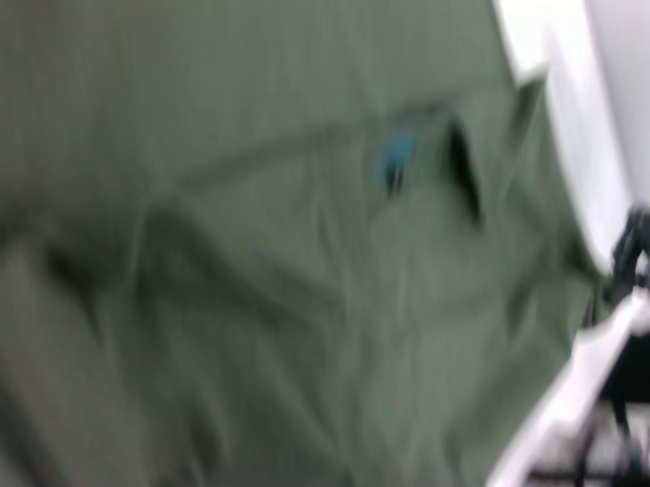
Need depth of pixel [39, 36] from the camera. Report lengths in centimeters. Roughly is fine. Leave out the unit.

20

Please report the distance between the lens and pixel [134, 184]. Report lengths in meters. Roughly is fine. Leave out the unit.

0.22

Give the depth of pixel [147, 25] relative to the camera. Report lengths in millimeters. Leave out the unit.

240

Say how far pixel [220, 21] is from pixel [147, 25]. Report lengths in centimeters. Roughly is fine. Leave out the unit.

4

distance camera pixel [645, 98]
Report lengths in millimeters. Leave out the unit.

709

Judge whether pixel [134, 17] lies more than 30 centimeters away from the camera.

no

